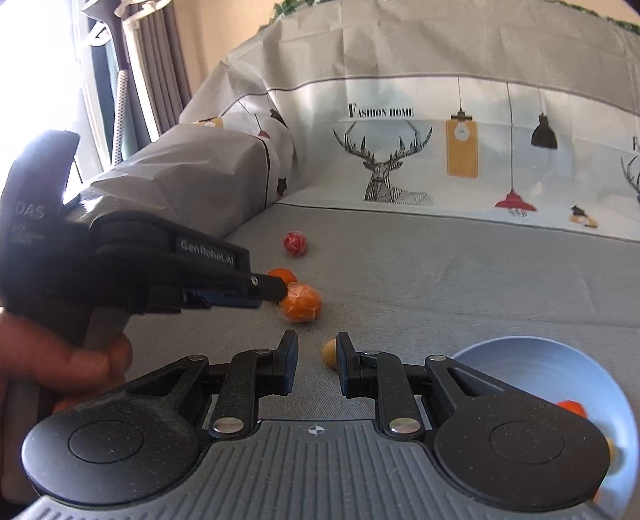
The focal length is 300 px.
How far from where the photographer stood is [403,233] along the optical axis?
417mm

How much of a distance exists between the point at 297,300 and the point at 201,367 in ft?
0.66

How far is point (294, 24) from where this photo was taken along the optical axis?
493mm

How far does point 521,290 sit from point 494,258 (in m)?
0.07

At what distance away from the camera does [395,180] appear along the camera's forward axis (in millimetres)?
523

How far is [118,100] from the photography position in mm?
536

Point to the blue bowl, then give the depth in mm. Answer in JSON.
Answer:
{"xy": [520, 360], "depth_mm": 197}

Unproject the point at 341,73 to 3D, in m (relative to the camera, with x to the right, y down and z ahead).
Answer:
(0.046, -0.383, 0.497)

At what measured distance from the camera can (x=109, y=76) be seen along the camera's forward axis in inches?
22.51

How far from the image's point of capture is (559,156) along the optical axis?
0.39 m

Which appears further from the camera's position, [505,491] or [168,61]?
[168,61]

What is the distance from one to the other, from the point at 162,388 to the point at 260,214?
1.497ft

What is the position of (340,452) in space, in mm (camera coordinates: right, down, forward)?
(4, 34, 49)

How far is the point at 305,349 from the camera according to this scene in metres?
0.27

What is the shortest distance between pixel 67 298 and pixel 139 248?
0.04 metres

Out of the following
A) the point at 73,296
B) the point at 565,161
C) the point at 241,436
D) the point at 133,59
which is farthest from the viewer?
the point at 133,59

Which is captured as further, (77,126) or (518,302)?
(77,126)

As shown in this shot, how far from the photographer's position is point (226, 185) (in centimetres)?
40.2
